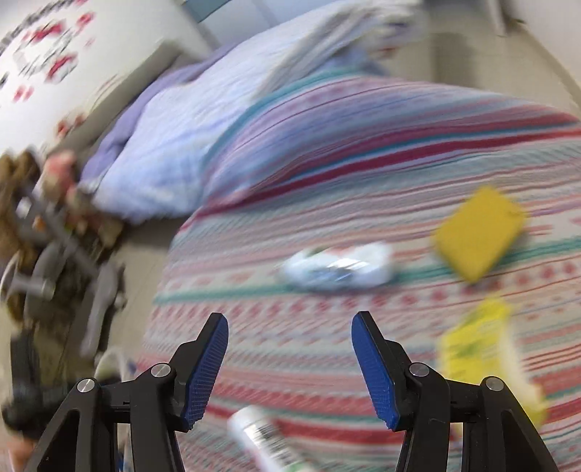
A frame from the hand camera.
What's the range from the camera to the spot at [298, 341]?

0.227 metres

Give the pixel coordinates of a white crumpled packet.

[341, 271]

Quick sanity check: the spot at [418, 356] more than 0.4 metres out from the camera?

no

